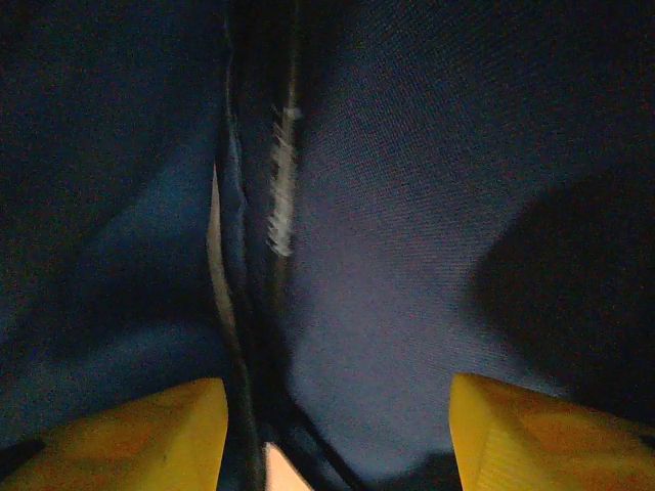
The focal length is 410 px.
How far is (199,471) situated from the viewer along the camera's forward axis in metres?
0.076

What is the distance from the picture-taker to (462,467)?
8.6cm

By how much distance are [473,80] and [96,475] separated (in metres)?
0.097

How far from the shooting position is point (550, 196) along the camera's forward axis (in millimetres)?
84

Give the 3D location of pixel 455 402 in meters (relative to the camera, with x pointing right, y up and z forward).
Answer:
(0.028, -0.034, 0.089)

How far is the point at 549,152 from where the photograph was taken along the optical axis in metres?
0.081

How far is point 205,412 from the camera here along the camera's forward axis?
80mm

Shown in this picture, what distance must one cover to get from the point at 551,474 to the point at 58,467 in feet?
0.229

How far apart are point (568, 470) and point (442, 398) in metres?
0.067

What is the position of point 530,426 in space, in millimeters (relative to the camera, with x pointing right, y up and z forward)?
(34, -29, 67)

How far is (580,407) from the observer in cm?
7.2

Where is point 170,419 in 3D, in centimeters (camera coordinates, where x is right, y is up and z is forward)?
(-2.8, -3.0, 7.1)

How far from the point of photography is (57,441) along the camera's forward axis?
65 millimetres

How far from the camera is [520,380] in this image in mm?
105

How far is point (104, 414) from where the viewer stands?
0.241 ft
